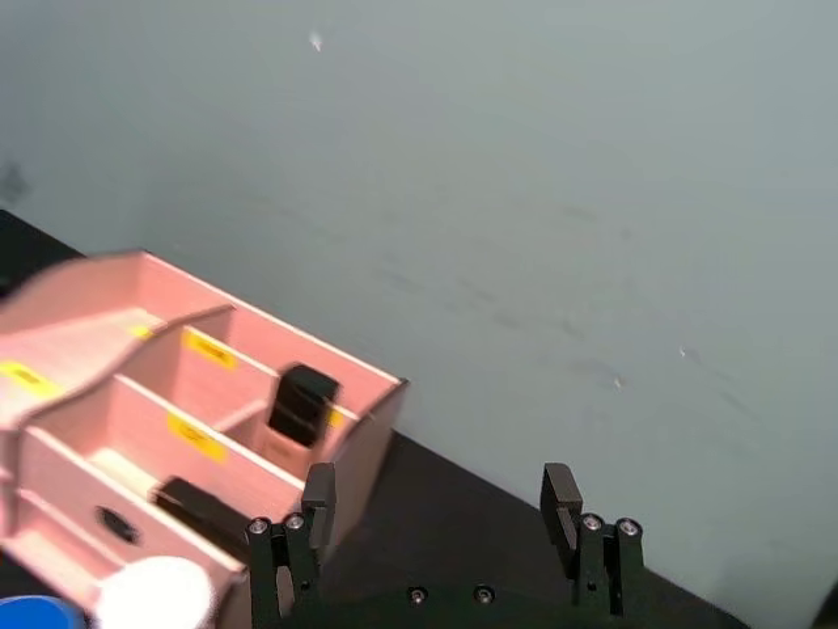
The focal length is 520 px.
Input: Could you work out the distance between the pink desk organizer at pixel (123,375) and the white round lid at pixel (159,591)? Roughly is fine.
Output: 209 mm
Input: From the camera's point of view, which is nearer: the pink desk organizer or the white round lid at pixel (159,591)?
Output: the white round lid
